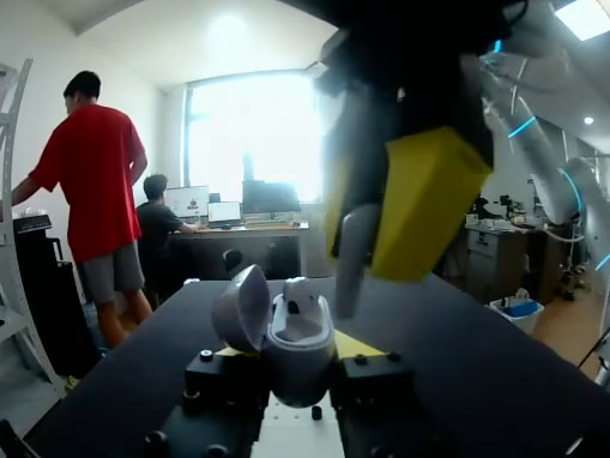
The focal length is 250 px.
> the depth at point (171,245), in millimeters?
Roughly 1938 mm.
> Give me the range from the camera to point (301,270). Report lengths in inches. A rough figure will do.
Point (301,270) sits about 87 in away.
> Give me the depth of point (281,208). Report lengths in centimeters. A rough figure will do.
244 cm from the camera.
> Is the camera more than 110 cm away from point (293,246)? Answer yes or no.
yes
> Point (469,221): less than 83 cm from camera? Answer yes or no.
no
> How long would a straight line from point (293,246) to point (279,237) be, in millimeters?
139 mm
